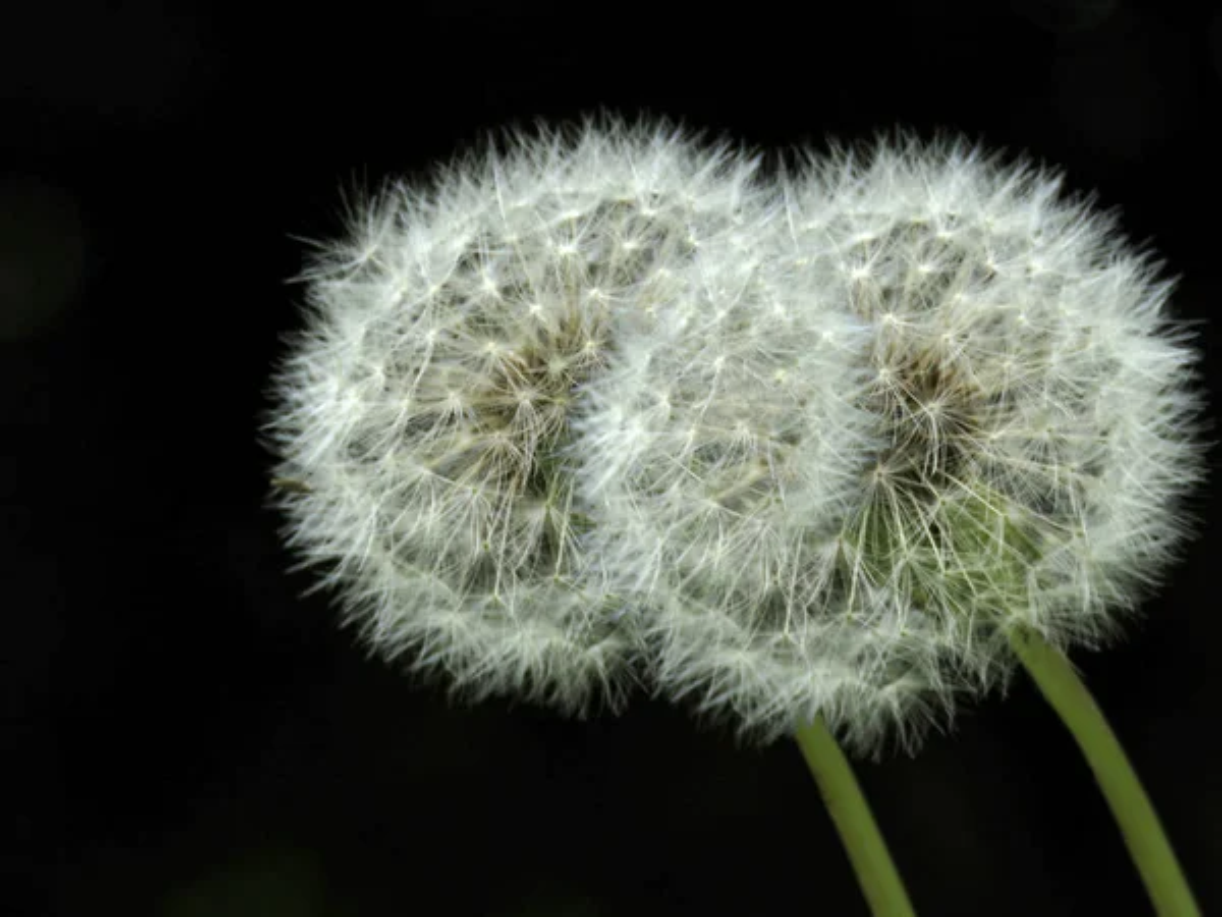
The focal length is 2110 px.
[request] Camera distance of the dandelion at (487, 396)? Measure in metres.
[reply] I'd estimate 0.151 meters.
